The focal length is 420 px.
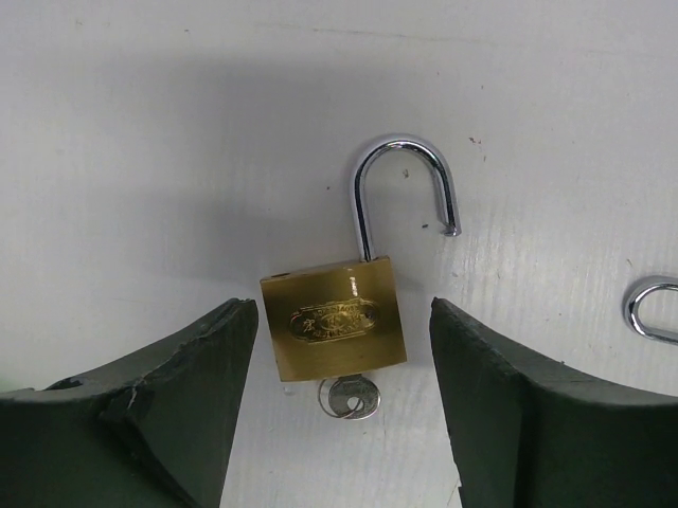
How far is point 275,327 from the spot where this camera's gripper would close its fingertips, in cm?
2.4

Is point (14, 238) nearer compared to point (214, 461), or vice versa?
point (214, 461)

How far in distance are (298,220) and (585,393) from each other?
0.11 metres

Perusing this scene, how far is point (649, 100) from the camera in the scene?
14.8cm

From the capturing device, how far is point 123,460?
0.211 feet

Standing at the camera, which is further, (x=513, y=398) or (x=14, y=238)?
(x=14, y=238)

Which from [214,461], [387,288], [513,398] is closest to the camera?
[513,398]

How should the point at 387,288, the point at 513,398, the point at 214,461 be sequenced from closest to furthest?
the point at 513,398
the point at 214,461
the point at 387,288

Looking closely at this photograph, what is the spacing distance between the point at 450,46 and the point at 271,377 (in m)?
0.14

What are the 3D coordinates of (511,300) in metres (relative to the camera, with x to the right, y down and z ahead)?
(0.066, 0.016, 0.159)

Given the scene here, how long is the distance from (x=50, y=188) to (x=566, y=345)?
0.21m

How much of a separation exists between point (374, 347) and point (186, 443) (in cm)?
7.5

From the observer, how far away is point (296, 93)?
15.4 centimetres

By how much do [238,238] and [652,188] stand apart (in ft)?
0.51

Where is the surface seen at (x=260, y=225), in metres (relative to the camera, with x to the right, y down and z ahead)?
(-0.031, -0.012, 0.160)

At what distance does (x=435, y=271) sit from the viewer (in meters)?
0.16

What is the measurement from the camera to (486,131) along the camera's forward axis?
0.499 feet

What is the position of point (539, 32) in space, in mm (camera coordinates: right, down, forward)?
(72, -81, 147)

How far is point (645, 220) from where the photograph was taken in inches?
6.03

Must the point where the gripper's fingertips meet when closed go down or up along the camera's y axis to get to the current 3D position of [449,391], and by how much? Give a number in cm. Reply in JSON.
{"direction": "down", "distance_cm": 2.0}

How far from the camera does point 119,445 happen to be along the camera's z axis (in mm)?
63

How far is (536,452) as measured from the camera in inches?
2.59

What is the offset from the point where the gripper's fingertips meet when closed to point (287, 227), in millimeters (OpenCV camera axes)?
(-20, -30, 10)

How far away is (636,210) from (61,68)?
0.732ft

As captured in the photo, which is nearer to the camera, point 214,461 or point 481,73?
point 214,461

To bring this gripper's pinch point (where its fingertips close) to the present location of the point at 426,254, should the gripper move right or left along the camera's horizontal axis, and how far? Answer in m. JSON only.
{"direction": "right", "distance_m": 0.033}

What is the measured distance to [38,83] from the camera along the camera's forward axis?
0.16 m
